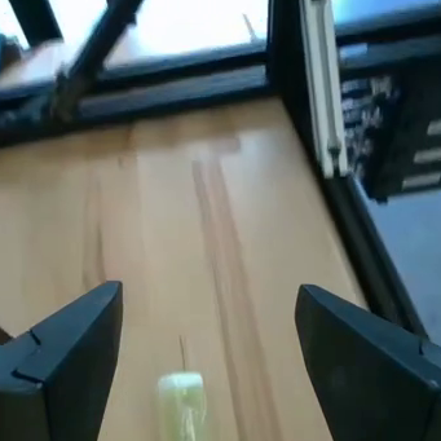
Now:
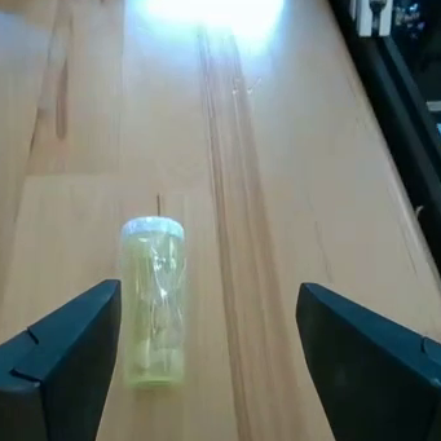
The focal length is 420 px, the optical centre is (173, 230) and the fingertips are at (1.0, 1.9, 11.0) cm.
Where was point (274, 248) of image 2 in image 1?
[270, 378]
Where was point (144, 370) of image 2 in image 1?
out of view
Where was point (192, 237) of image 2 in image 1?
[208, 375]
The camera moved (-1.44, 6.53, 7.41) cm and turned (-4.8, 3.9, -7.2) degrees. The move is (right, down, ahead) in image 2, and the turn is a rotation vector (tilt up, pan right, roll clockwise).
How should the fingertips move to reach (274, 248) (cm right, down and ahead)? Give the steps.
In image 1: (270, 378)
Lens distortion: small
Without the rotation = (270, 378) rotated by (4.8, -3.9, 7.2) degrees = (222, 347)
Parallax in y = 347 - 248 = 99 px
Pixels from centre = 347 - 230 = 117 px
Depth = (focal length × move down - pixels from centre × move ahead) / parallax = (420 × 6.53 - 117 × 7.41) / 99 = (2742.6 - 866.97) / 99 = 1875.63 / 99 = 18.9 cm
Right of the camera = (x - centre x) × depth / focal length = (274 - 173) × 18.9 / 420 = 4.5 cm
Down from the camera = (y - centre y) × depth / focal length = (248 - 230) × 18.9 / 420 = 0.8 cm
Offset = (right, down, depth) - fingertips = (4.5, 0.8, 18.9) - (1.0, 1.9, 11.0) = (3.5, -1.1, 7.9) cm
Between the fingers? no
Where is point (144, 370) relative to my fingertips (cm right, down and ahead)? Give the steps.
In image 1: out of view, so can't triangulate
Depth by eye ≈ 16.1 cm
Right of the camera = (x - centre x) × depth / focal length = (144 - 173) × 16.1 / 420 = -1.1 cm
Down from the camera = (y - centre y) × depth / focal length = (370 - 230) × 16.1 / 420 = 5.4 cm
Offset = (right, down, depth) - fingertips = (-1.1, 5.4, 16.1) - (1.0, 1.9, 11.0) = (-2.1, 3.5, 5.1) cm
Between the fingers? no
